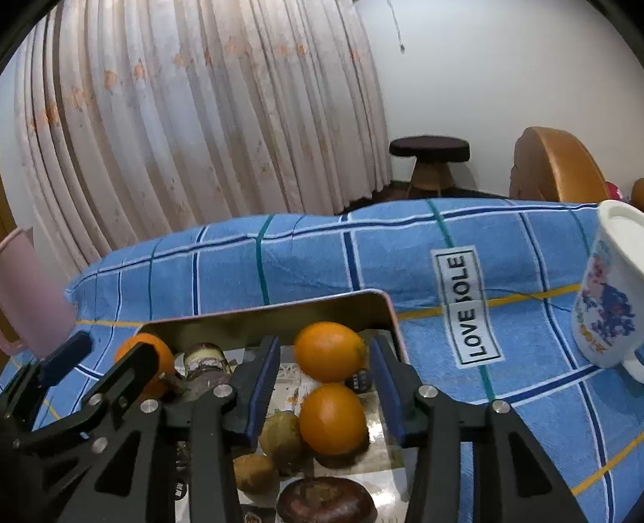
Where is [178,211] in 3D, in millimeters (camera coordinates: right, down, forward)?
(-632, -230, 989)

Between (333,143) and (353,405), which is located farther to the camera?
(333,143)

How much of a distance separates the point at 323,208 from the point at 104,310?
5.057 feet

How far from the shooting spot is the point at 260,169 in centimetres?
120.3

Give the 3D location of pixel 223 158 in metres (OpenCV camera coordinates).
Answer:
(-0.468, -0.497, 1.091)

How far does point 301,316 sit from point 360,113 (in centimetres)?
202.3

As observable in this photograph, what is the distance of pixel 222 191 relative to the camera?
3.713ft

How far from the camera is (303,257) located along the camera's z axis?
0.662ft

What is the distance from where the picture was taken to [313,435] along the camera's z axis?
104 millimetres

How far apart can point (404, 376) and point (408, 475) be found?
7.3 centimetres

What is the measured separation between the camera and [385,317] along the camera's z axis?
160mm

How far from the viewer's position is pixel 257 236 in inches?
8.78

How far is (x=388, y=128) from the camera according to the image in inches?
82.15

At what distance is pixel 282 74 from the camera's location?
3.852 feet

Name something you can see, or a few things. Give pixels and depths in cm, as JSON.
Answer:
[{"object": "gold tray", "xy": [278, 312], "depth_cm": 16.4}]

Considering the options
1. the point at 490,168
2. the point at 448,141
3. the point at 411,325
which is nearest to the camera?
the point at 411,325

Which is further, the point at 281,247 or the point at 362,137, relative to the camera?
the point at 362,137

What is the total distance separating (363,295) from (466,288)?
82mm
